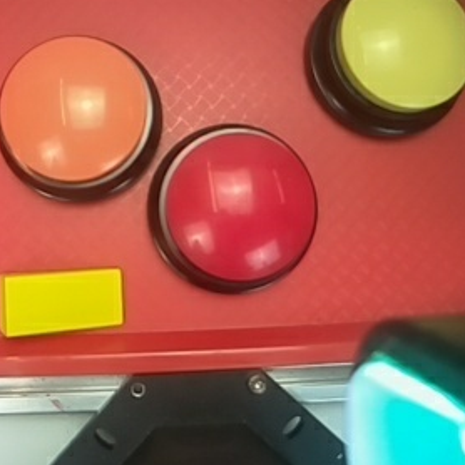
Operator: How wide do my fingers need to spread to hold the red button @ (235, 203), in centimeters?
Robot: Approx. 8.2 centimeters
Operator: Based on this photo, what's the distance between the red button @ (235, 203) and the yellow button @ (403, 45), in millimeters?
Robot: Approx. 116 millimeters
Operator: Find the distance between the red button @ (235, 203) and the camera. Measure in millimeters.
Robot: Approx. 269 millimeters
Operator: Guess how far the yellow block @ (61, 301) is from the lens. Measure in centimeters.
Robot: Approx. 27.6 centimeters
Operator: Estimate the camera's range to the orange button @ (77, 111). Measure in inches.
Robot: Approx. 10.3 inches
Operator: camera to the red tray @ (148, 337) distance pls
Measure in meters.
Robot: Approx. 0.286 meters
